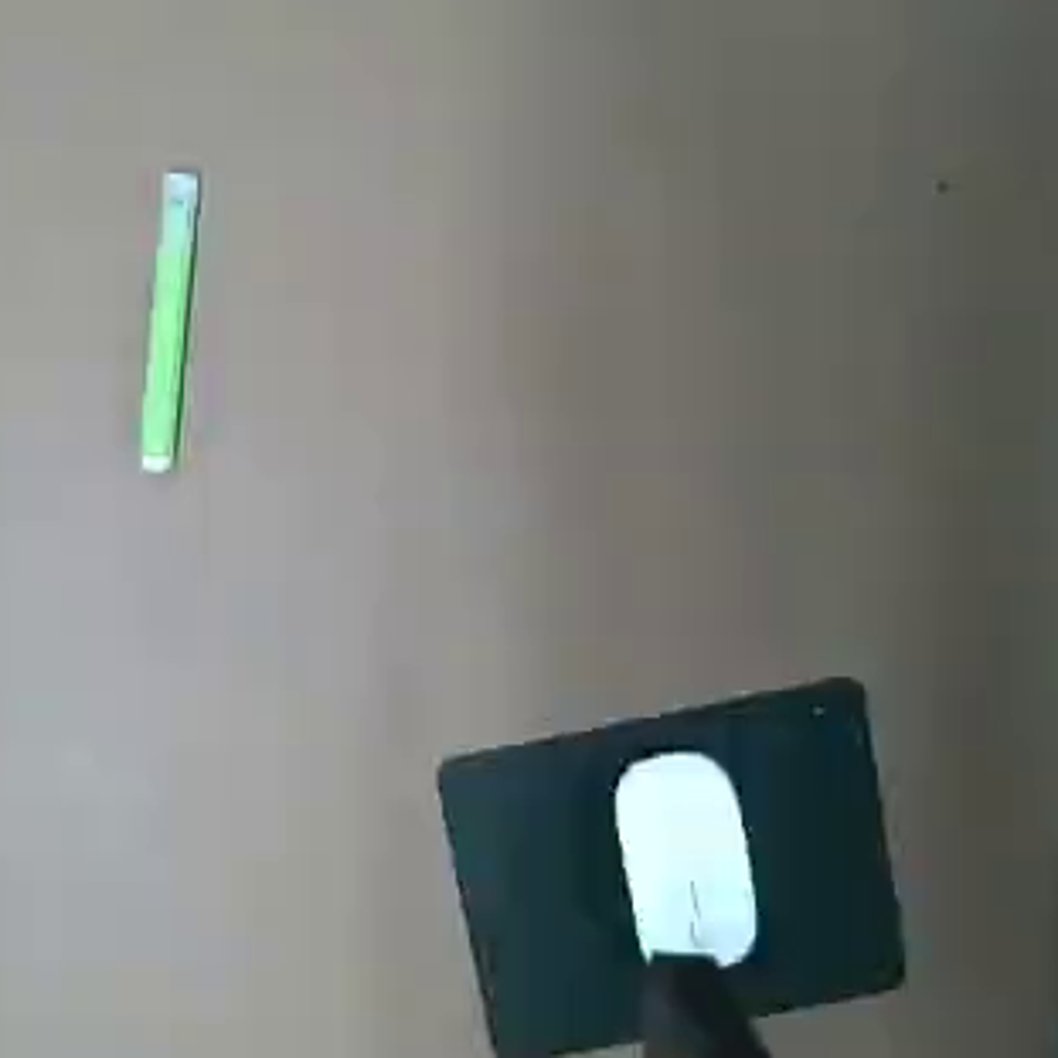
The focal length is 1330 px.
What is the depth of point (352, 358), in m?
0.60
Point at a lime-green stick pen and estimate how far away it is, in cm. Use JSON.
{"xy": [178, 188], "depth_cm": 59.1}
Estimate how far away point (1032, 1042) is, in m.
0.65
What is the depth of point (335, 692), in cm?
62.9
